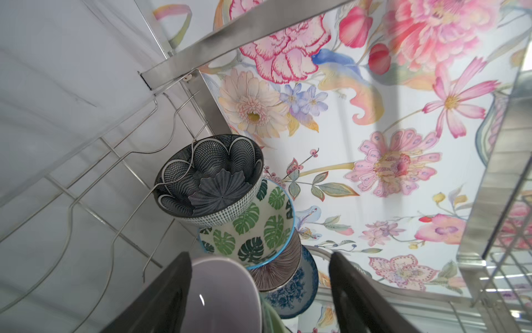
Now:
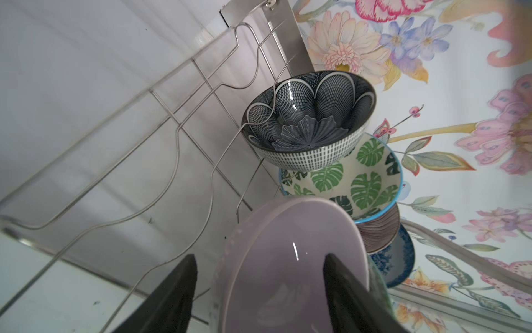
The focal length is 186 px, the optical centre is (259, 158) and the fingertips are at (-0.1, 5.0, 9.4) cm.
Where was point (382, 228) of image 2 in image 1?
[291, 260]
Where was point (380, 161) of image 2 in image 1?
[283, 206]
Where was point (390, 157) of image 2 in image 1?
[288, 203]
